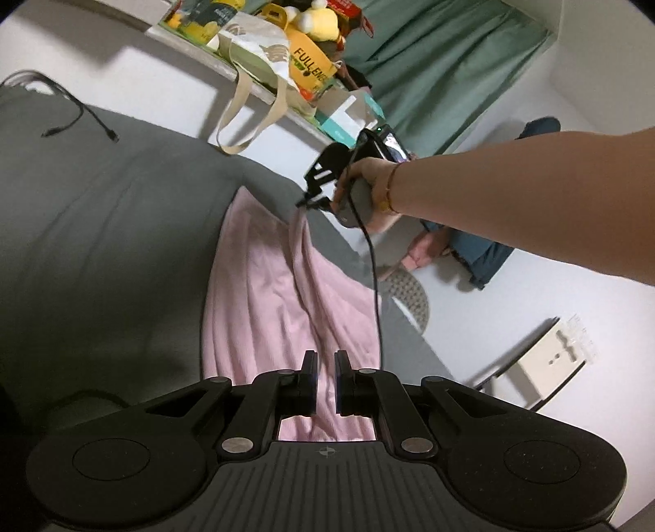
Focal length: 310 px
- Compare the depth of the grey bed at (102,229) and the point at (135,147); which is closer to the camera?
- the grey bed at (102,229)
